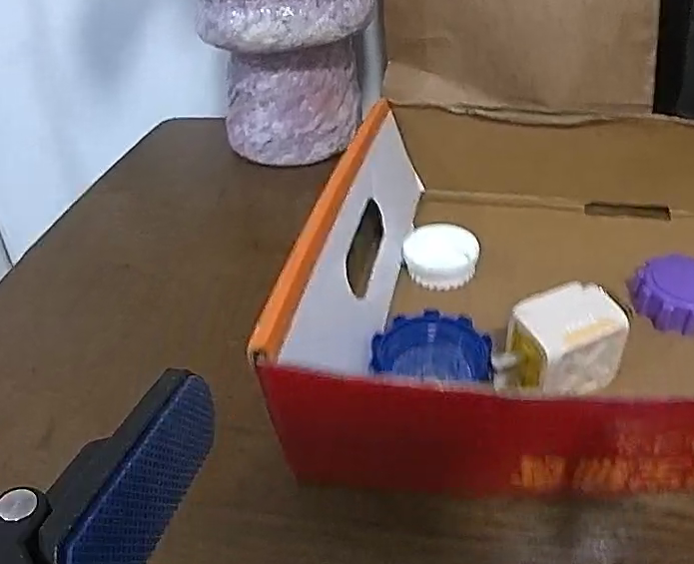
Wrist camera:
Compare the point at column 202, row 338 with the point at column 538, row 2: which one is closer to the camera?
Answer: point at column 202, row 338
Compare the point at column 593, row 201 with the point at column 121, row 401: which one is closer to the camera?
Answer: point at column 121, row 401
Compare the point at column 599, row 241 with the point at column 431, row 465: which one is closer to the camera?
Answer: point at column 431, row 465
